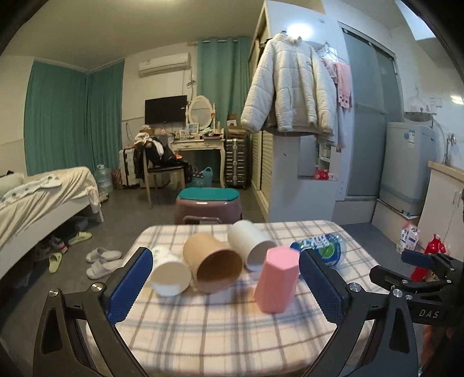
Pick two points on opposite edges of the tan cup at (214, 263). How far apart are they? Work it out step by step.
Actual size ≈ 11.2 cm
Endpoints: (200, 232), (226, 288)
Size in pixels = √((226 − 200)² + (288 − 232)²) = 62 px
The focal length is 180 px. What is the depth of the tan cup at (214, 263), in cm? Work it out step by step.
Depth = focal length × actual size / size in pixels = 180 × 11.2 / 62 = 32.5 cm
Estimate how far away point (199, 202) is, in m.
0.826
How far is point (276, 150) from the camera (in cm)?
120.8
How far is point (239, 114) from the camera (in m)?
2.526
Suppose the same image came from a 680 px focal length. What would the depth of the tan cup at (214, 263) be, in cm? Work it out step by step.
Depth = focal length × actual size / size in pixels = 680 × 11.2 / 62 = 122.8 cm
